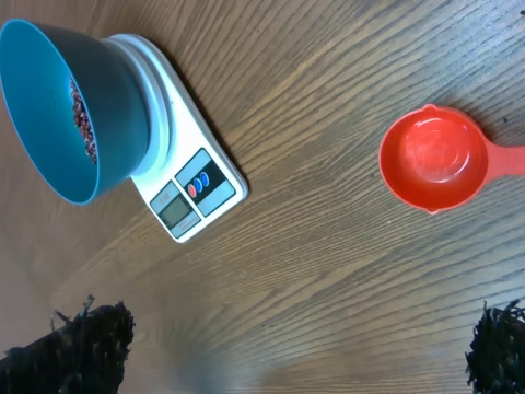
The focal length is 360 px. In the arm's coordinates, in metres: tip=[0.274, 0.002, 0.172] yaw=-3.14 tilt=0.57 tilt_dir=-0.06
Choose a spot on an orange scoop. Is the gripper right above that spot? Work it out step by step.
Orange scoop: at (442, 159)
Going straight down, the gripper lands at: (450, 163)
Gap right in the picture ~ -0.005 m
Gap up in the picture ~ 0.002 m
Picture right, in the arm's axes = (cos(yaw), sin(yaw)) = (cos(-3.14), sin(-3.14)) = (-1.000, -0.002)
Picture up, in the arm's axes = (-sin(yaw), cos(yaw)) = (0.002, -1.000)
Move = gap right * picture right + gap up * picture up = -0.005 * (-1.000, -0.002) + 0.002 * (0.002, -1.000) = (0.005, -0.002) m
Target = tip + move = (0.274, 0.002) + (0.005, -0.002) = (0.279, 0.000) m
Length of the move = sqrt(0.005**2 + (-0.002)**2) = 0.005 m
Lined up (within 0.02 m)? 0.005 < 0.02, so yes
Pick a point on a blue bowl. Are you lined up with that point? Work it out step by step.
Blue bowl: at (36, 77)
Going straight down, the gripper lands at: (450, 163)
Gap right in the picture ~ -0.401 m
Gap up in the picture ~ 0.040 m
Picture right, in the arm's axes = (cos(yaw), sin(yaw)) = (cos(-3.14), sin(-3.14)) = (-1.000, -0.002)
Picture up, in the arm's axes = (-sin(yaw), cos(yaw)) = (0.002, -1.000)
Move = gap right * picture right + gap up * picture up = -0.401 * (-1.000, -0.002) + 0.040 * (0.002, -1.000) = (0.401, -0.039) m
Target = tip + move = (0.274, 0.002) + (0.401, -0.039) = (0.675, -0.037) m
Length of the move = sqrt(0.401**2 + (-0.039)**2) = 0.403 m
Lined up (within 0.02 m)? 0.403 >= 0.02, so no
